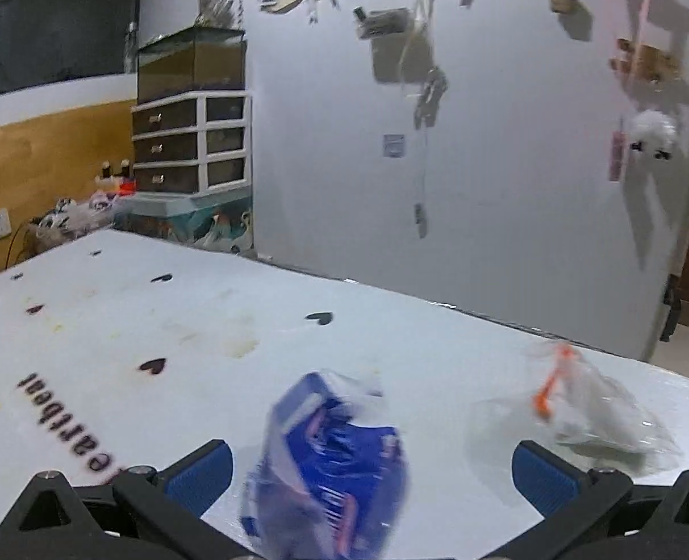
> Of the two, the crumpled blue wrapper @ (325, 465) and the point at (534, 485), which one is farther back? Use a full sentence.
As for the crumpled blue wrapper @ (325, 465) and the point at (534, 485), the farther away is the crumpled blue wrapper @ (325, 465).
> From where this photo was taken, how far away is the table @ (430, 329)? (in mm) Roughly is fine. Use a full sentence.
Relative to the camera, the table @ (430, 329) sits at a depth of 402 mm.
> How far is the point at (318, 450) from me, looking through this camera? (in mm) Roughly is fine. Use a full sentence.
In this image, the depth of the point at (318, 450) is roughly 223 mm.
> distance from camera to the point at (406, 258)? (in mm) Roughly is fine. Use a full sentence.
The estimated depth of the point at (406, 258) from the camera is 1044 mm.
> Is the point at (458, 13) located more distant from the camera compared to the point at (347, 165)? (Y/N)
N
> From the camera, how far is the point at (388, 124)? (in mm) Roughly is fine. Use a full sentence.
Seen from the camera, the point at (388, 124) lies at a depth of 958 mm.
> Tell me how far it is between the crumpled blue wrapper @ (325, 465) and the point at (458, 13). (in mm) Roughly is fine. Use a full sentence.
The direct distance between the crumpled blue wrapper @ (325, 465) and the point at (458, 13) works out to 924 mm.
